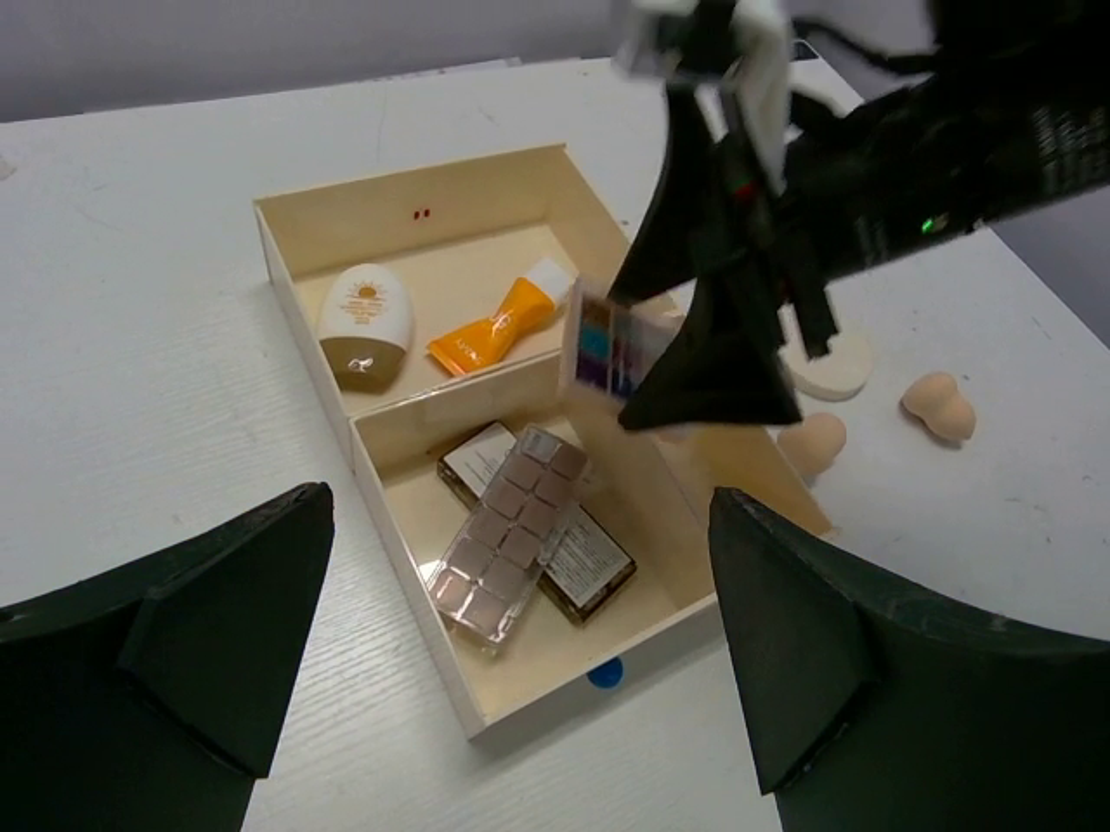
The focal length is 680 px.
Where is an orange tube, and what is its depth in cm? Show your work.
Location: (476, 345)
Edge pixels: (444, 367), (544, 292)
Apparent size = √((544 − 444)² + (367 − 292)²) = 125 px
True size ≈ 8.8 cm
Distance = focal length × true size ÷ apparent size = 680 × 8.8 ÷ 125 = 47.9 cm
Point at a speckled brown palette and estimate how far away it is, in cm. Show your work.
Location: (491, 567)
Edge pixels: (459, 622), (567, 442)
Apparent size = √((567 − 459)² + (622 − 442)²) = 210 px
True size ≈ 12.6 cm
Distance = focal length × true size ÷ apparent size = 680 × 12.6 ÷ 210 = 40.8 cm
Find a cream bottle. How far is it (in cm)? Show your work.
Location: (365, 330)
Edge pixels: (319, 318), (409, 336)
Apparent size = √((409 − 319)² + (336 − 318)²) = 92 px
True size ≈ 5.8 cm
Distance = focal length × true size ÷ apparent size = 680 × 5.8 ÷ 92 = 42.9 cm
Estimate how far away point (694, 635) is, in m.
0.409
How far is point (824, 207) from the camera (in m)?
0.239
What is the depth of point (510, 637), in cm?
38.3
